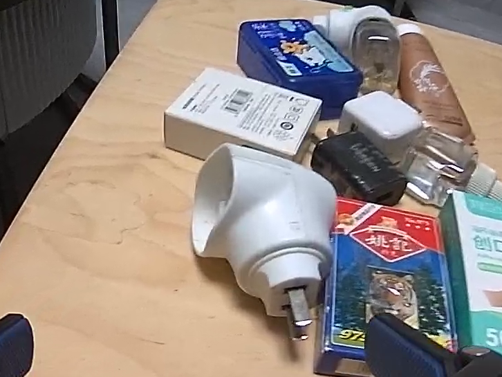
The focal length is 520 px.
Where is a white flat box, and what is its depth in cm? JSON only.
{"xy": [241, 113], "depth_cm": 28.2}
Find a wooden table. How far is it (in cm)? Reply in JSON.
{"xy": [93, 213], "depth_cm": 25.5}
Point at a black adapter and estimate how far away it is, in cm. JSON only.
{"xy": [359, 164], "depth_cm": 26.4}
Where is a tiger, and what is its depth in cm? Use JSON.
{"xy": [390, 282], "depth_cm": 21.0}
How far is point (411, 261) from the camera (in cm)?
21.9
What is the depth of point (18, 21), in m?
0.466
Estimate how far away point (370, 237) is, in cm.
22.8
